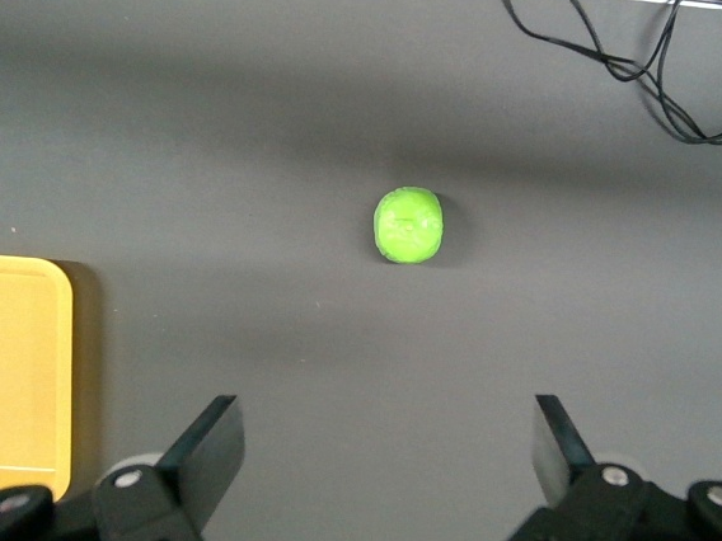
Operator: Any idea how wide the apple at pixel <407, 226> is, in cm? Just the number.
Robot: 6.4
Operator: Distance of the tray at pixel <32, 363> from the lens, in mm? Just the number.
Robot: 525
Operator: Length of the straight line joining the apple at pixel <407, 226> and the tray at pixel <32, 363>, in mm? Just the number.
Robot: 439
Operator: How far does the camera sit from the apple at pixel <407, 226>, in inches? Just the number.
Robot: 17.2
